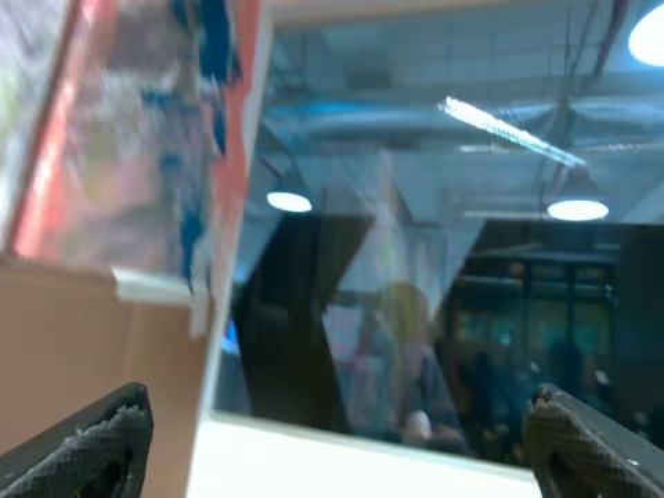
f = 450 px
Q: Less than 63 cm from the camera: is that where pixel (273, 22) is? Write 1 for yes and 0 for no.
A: 0
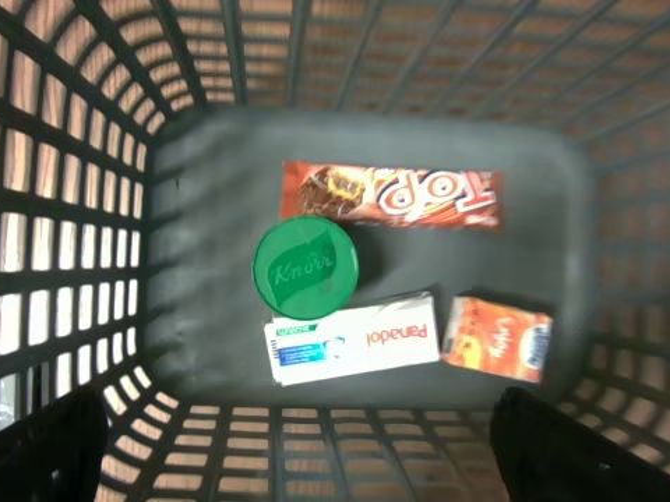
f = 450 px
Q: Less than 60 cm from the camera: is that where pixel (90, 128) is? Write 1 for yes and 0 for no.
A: 1
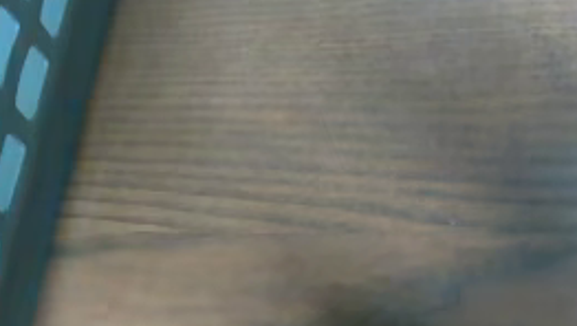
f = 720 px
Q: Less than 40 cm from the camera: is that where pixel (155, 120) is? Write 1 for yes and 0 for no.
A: 1
